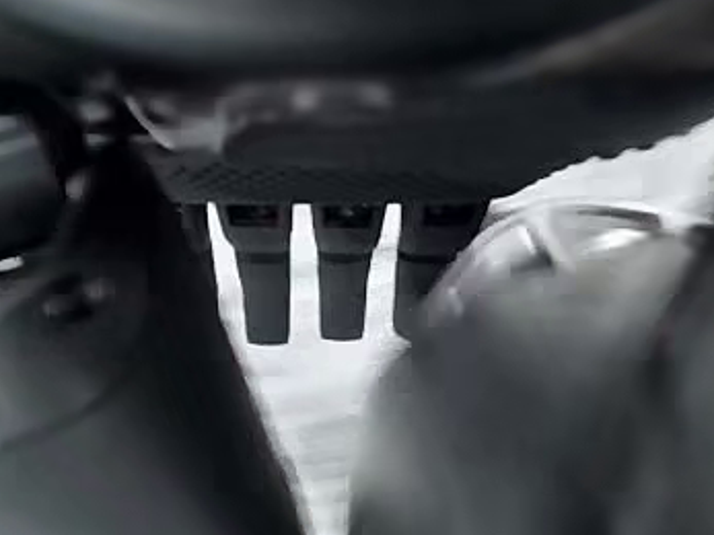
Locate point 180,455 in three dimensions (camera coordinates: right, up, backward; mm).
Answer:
(-18, -20, -61)

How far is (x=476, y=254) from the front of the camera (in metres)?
0.155

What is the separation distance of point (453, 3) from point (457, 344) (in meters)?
0.064

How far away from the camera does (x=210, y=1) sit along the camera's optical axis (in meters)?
0.046

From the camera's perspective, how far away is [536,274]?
11.4 centimetres

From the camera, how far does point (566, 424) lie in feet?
0.208

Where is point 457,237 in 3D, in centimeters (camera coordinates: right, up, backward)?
(2.2, 0.6, -14.4)

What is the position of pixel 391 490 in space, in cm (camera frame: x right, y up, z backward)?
(0.5, -3.4, -9.3)

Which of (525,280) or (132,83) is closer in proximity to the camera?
(132,83)

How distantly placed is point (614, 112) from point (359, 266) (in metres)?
0.096

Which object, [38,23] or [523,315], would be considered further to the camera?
[523,315]

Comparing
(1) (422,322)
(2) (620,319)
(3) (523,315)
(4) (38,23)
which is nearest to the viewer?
(4) (38,23)

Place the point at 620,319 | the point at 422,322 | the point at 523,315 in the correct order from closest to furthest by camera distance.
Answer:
the point at 620,319 → the point at 523,315 → the point at 422,322

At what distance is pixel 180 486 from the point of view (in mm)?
61

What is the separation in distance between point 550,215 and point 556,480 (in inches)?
4.18

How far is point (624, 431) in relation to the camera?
59 millimetres

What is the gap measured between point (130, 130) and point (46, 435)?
1.19 inches

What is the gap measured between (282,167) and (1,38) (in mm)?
29

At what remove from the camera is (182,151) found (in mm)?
65

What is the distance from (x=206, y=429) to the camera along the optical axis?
65mm

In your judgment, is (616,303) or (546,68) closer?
(546,68)

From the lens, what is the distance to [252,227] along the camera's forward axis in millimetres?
130
